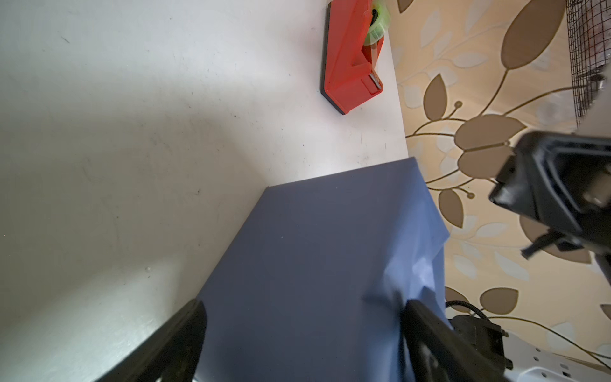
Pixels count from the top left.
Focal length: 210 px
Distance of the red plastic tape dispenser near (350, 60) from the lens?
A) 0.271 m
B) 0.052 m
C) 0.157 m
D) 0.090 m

A

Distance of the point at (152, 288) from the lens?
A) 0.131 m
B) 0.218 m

A

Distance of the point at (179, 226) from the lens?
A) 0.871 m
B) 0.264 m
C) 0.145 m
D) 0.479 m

C

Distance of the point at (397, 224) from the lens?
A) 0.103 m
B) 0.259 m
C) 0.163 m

A

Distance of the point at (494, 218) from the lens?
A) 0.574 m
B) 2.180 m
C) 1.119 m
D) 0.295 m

A

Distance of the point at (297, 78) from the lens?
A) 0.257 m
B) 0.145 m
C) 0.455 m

A

